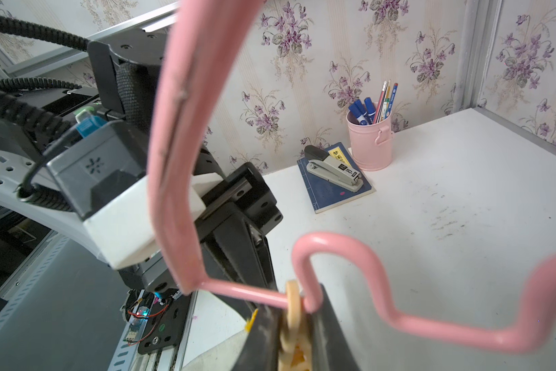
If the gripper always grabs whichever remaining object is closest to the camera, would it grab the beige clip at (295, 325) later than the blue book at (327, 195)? No
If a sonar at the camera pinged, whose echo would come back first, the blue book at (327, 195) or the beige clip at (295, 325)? The beige clip
